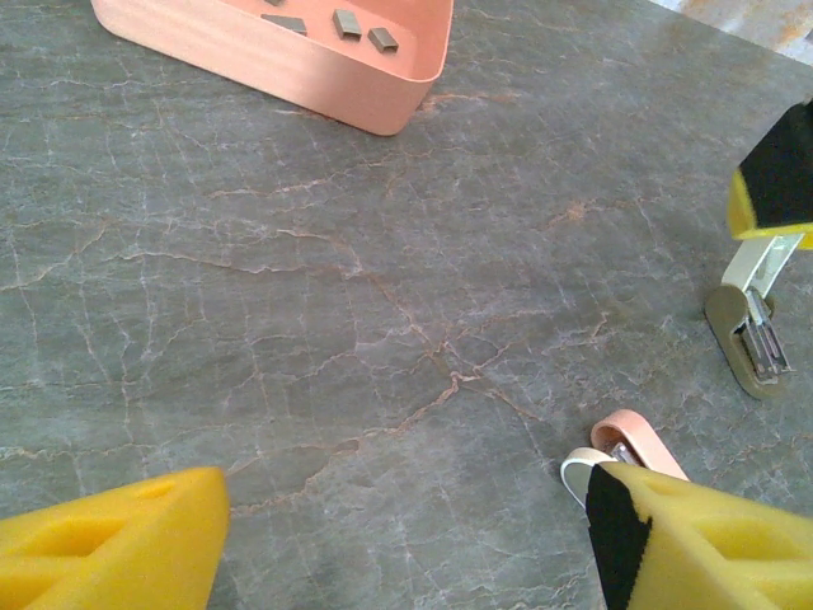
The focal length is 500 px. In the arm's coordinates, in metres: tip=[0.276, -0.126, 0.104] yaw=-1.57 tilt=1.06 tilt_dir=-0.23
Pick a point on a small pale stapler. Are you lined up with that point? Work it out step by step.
Small pale stapler: pixel (750, 346)
Going straight down, the gripper lands at: (303, 548)
Error right in the image ≈ 0.243 m
Error up in the image ≈ 0.112 m
Image right, in the arm's axes = (cos(yaw), sin(yaw)) = (cos(-1.57), sin(-1.57)) = (0.001, -1.000)
Image up, in the arm's axes = (-sin(yaw), cos(yaw)) = (1.000, 0.001)
Move = error right * image right + error up * image up = 0.243 * (0.001, -1.000) + 0.112 * (1.000, 0.001) = (0.112, -0.243) m
Goal = tip + move = (0.276, -0.126) + (0.112, -0.243) = (0.388, -0.369) m
Distance to move = sqrt(0.112^2 + (-0.243)^2) = 0.268 m
Lined up (within 0.02 m)? 0.268 >= 0.02, so no
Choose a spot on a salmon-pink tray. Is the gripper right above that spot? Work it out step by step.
Salmon-pink tray: pixel (280, 64)
Going straight down, the gripper lands at: (303, 548)
Error right in the image ≈ -0.040 m
Error up in the image ≈ 0.212 m
Image right, in the arm's axes = (cos(yaw), sin(yaw)) = (cos(-1.57), sin(-1.57)) = (0.001, -1.000)
Image up, in the arm's axes = (-sin(yaw), cos(yaw)) = (1.000, 0.001)
Move = error right * image right + error up * image up = -0.040 * (0.001, -1.000) + 0.212 * (1.000, 0.001) = (0.212, 0.040) m
Goal = tip + move = (0.276, -0.126) + (0.212, 0.040) = (0.488, -0.086) m
Distance to move = sqrt(0.212^2 + 0.040^2) = 0.216 m
Lined up (within 0.02 m)? 0.216 >= 0.02, so no
